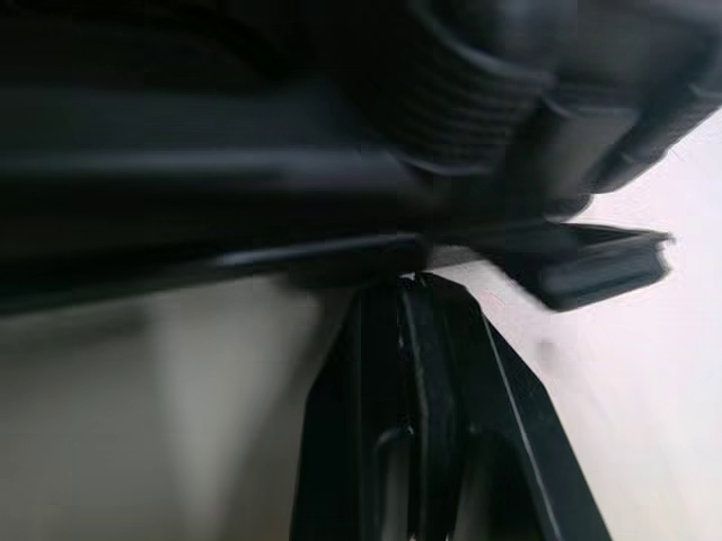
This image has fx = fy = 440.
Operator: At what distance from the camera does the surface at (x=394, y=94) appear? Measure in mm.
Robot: 55
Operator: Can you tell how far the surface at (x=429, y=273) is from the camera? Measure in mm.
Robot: 85
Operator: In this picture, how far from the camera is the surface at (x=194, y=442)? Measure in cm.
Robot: 7.3
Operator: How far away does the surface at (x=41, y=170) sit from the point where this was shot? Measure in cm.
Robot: 4.9
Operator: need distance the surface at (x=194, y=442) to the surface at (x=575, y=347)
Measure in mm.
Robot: 87
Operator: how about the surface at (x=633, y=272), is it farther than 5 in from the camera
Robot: no
